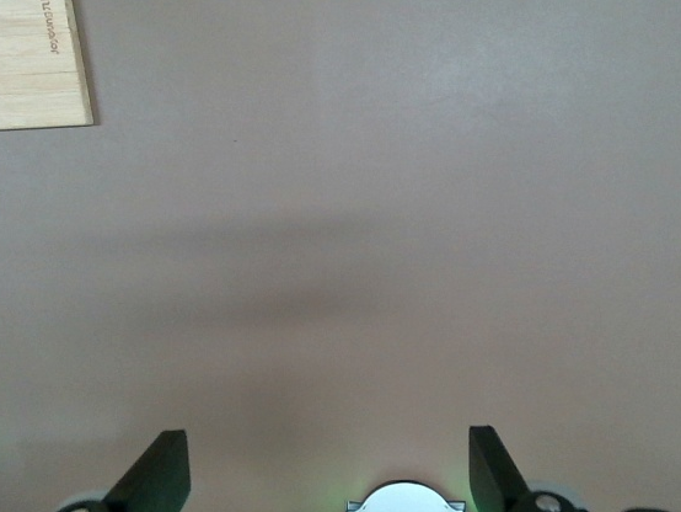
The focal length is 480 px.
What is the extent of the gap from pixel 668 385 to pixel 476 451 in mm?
661

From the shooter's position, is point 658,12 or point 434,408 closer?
point 658,12

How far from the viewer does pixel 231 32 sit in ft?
1.932

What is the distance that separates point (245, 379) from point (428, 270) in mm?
313

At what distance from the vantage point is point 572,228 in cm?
59.9

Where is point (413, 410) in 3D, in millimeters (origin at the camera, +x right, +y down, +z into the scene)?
(107, 225, 688)

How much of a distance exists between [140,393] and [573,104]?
2.377 ft

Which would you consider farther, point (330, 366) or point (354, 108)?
point (330, 366)

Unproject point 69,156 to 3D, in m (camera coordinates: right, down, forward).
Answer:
(-0.362, -0.132, 0.650)

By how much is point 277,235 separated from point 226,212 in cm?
7.4

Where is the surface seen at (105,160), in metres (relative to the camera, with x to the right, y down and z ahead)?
(-0.313, -0.127, 0.646)

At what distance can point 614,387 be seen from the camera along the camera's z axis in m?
0.645

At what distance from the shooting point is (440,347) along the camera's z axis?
0.659 meters

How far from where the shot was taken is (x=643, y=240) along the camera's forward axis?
1.944 ft

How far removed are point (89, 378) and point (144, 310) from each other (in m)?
0.151

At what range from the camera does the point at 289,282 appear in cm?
66.1

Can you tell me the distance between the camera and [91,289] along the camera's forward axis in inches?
27.42

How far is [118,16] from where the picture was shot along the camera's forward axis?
599 mm

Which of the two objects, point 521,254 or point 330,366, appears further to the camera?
point 330,366

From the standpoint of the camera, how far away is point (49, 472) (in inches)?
30.98

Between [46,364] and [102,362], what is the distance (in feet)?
0.300
